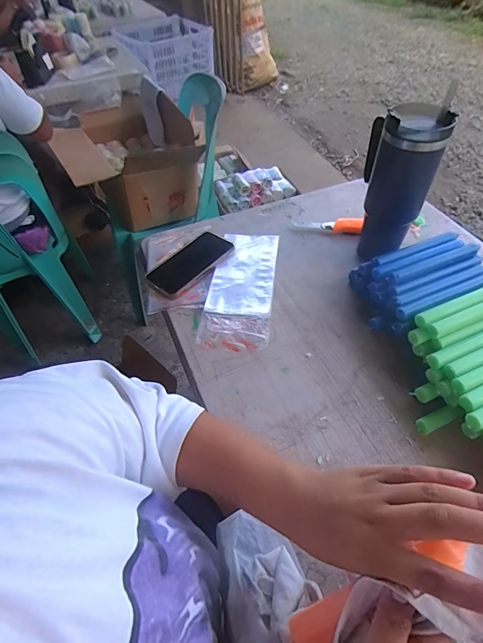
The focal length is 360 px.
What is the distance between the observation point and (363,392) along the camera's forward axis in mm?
482

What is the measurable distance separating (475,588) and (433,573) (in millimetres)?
22

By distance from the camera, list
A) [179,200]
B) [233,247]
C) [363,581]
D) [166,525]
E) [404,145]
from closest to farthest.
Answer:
1. [363,581]
2. [166,525]
3. [404,145]
4. [233,247]
5. [179,200]

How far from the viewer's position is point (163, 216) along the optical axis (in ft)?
4.135

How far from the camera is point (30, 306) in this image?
68.23 inches

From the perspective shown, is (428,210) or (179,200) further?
(179,200)

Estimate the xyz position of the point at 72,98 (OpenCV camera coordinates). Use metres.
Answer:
(-0.558, -0.739, 1.217)

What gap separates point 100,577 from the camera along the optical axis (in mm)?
216

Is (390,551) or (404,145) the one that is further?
(404,145)

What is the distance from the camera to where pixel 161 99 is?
1.167 metres

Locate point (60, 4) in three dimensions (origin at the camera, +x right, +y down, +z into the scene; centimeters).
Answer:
(-70.4, -123.8, 143.8)

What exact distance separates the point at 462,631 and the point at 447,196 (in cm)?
225.1

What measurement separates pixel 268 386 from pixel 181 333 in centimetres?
15.9

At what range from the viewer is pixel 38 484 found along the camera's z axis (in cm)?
21.4

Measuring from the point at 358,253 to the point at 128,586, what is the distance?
0.596 meters

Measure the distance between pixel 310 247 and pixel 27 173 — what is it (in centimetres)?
75.7

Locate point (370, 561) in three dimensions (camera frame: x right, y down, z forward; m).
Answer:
(0.084, 0.156, 0.232)

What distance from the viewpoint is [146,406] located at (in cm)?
35.6

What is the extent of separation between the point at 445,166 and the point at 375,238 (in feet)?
6.738

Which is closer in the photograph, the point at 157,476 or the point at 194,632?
the point at 194,632

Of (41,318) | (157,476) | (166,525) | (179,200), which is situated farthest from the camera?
(41,318)

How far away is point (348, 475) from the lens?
0.913 ft

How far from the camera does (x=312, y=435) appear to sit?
44.6cm
